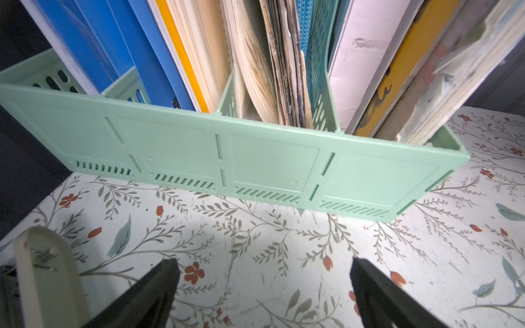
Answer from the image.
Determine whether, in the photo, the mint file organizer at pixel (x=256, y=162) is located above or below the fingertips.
Above
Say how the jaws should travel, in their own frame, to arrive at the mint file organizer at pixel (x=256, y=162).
0.5 centimetres left, 2.3 centimetres up, 6.9 centimetres forward
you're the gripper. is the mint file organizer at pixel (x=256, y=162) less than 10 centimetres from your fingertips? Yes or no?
Yes
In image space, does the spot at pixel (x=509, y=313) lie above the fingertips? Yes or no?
No
